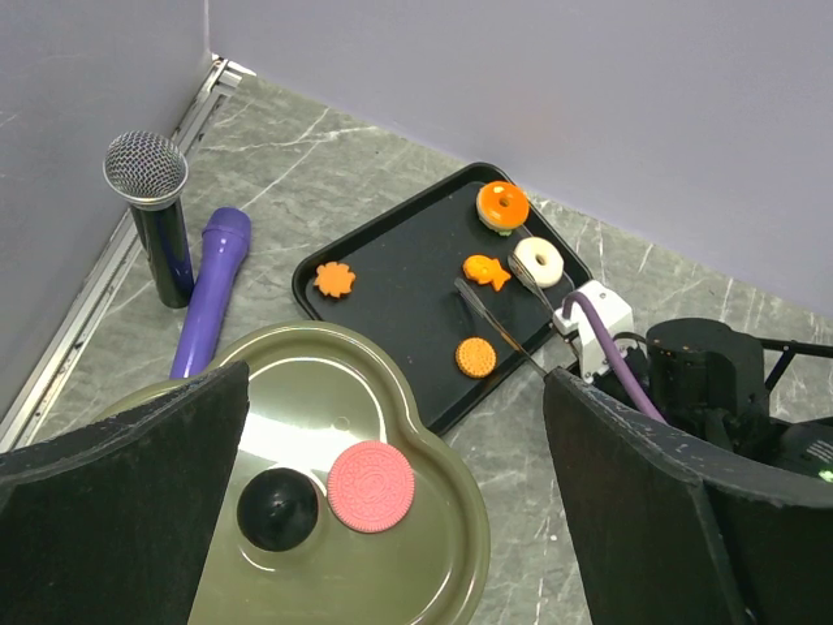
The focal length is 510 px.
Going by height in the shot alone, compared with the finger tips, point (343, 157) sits higher.
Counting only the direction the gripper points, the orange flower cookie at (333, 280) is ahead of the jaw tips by 309 millimetres.
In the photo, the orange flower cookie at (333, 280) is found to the left of the gripper.
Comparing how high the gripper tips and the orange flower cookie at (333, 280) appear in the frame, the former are lower.
